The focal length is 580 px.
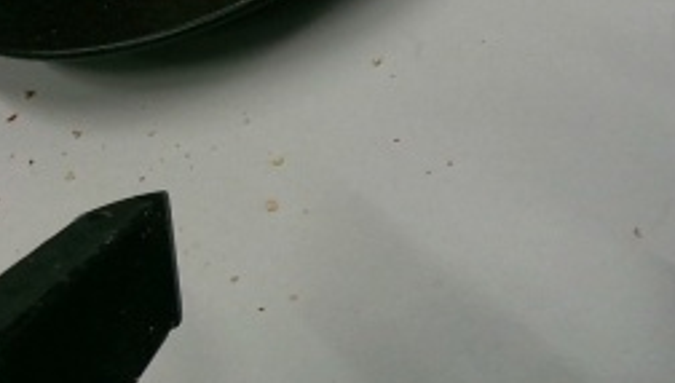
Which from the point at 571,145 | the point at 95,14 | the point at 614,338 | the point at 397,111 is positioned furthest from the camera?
the point at 95,14

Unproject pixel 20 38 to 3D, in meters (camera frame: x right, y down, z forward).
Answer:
(-0.093, -0.046, 0.181)

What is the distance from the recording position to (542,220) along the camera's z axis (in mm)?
121

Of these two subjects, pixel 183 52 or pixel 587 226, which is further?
pixel 183 52

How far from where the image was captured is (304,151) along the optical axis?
152mm

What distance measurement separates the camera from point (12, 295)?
0.065 metres

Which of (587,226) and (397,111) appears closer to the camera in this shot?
(587,226)

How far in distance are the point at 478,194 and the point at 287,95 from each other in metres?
0.064

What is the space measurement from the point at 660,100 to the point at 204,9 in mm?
119

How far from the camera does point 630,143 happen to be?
124mm

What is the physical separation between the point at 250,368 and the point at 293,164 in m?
0.051

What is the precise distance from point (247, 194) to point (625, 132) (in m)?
0.092

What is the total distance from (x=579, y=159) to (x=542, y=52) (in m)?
0.035

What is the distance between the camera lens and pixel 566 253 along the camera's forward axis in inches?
4.56

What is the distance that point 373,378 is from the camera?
116 millimetres

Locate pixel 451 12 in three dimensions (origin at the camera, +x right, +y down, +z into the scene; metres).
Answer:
(0.033, -0.052, 0.163)

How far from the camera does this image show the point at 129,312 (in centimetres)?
8.0

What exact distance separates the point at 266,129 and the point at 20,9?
102 millimetres

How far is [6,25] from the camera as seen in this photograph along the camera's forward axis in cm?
19.1

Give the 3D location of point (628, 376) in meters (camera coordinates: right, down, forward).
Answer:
(0.052, 0.033, 0.101)

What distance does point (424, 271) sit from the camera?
4.89 inches

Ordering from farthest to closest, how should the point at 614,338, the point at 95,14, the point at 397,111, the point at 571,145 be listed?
1. the point at 95,14
2. the point at 397,111
3. the point at 571,145
4. the point at 614,338

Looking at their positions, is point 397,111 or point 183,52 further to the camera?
point 183,52
